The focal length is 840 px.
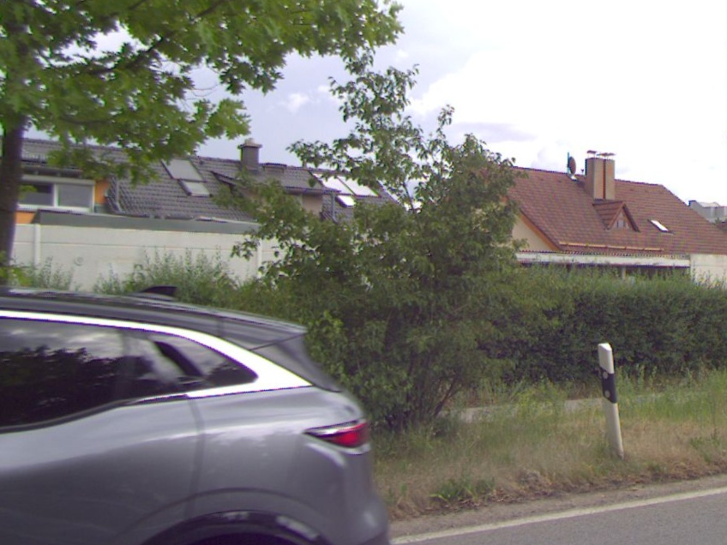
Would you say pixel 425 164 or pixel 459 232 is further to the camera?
pixel 425 164

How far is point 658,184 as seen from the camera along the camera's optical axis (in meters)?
47.0

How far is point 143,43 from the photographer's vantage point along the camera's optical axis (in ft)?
22.5

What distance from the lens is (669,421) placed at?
353 inches

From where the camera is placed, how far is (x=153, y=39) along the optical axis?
21.8 feet

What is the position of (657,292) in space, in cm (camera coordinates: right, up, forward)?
(558, -37, 1537)

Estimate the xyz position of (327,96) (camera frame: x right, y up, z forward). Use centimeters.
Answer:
(-27, 144, 732)

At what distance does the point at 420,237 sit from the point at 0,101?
3461mm

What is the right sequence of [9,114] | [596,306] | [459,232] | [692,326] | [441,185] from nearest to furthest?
[9,114] → [459,232] → [441,185] → [596,306] → [692,326]

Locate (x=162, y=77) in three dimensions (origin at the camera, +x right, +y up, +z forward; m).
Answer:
(-1.59, 1.52, 7.26)

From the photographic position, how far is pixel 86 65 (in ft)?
23.0

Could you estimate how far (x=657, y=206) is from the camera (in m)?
43.8

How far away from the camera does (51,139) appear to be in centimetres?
819

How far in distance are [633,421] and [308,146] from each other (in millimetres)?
4607

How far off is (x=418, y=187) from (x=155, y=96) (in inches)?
102

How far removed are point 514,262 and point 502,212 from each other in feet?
4.78

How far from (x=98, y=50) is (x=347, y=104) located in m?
1.96

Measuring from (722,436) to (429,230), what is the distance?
3.34 meters

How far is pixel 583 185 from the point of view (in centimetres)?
4272

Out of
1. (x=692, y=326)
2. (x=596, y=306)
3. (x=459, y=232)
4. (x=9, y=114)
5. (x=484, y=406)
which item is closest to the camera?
(x=484, y=406)

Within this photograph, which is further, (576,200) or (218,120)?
(576,200)

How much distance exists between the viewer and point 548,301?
27.2ft

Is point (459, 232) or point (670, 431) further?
point (670, 431)
